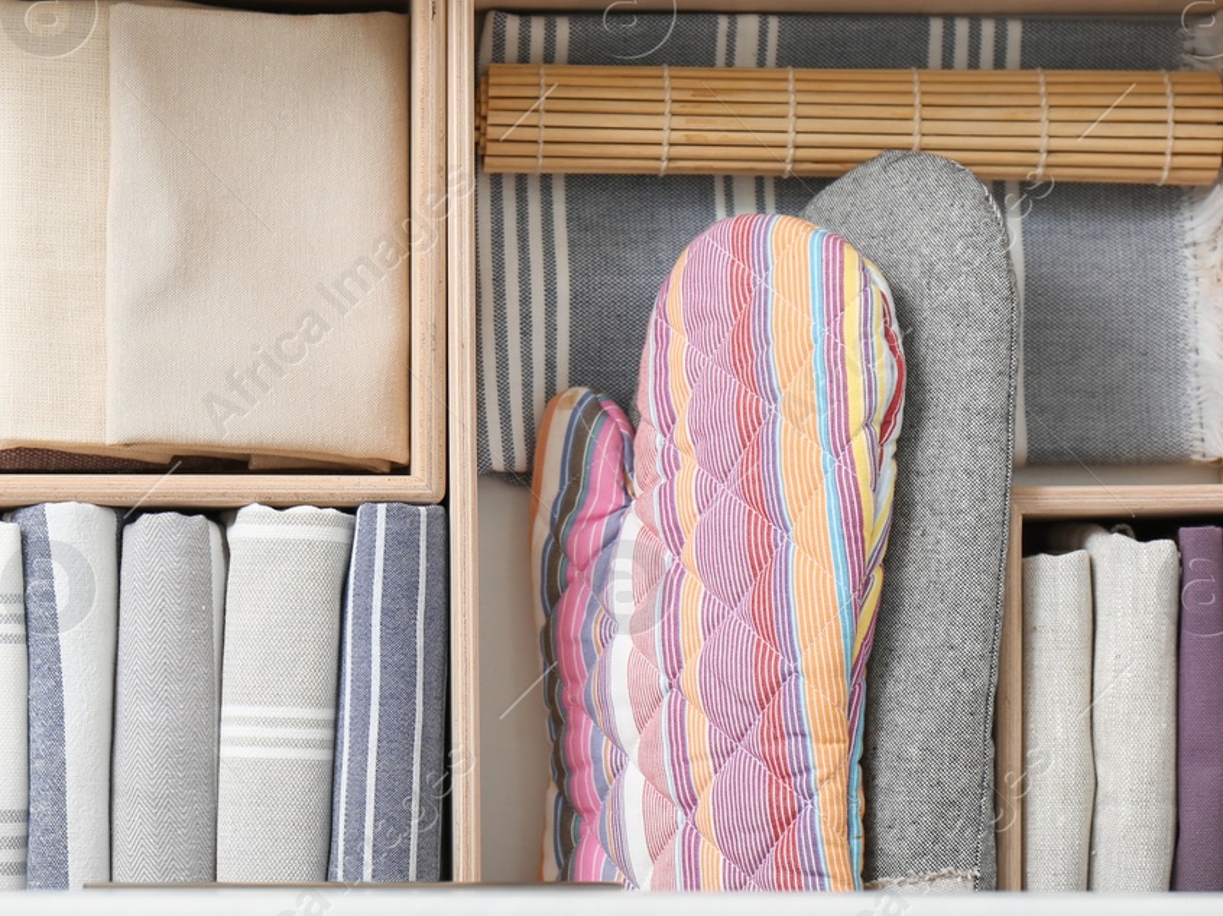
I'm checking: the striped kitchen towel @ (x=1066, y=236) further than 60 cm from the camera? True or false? true
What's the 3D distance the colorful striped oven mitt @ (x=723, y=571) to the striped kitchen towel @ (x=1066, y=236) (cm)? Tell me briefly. Close to 21.8 cm.
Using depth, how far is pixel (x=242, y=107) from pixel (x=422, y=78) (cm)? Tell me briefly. Around 7.2 cm, point to point.
